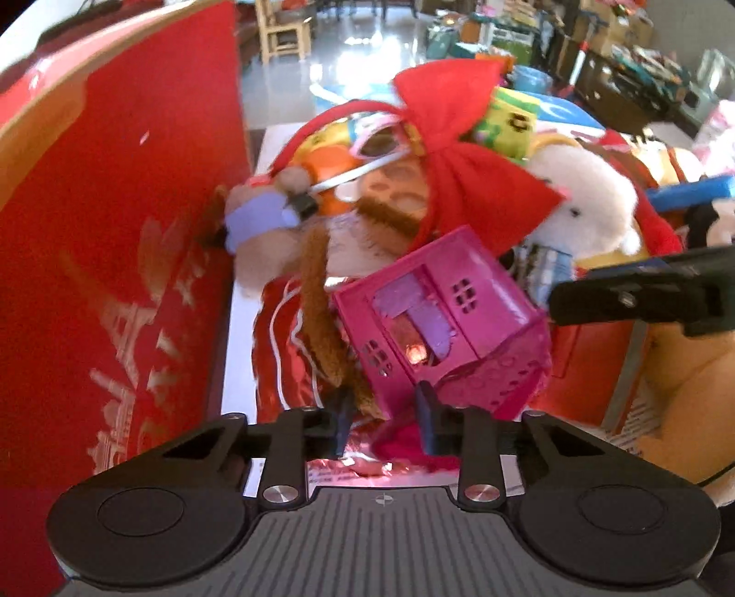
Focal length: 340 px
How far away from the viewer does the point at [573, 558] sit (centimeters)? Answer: Approx. 3.9 cm
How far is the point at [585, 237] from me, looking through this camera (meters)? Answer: Approx. 0.179 m
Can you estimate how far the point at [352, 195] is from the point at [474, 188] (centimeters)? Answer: Approx. 11.2 cm
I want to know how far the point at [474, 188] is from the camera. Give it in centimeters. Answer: Approx. 18.8 cm
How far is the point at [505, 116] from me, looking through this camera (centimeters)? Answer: Approx. 20.7 cm
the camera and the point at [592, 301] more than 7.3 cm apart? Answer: Yes
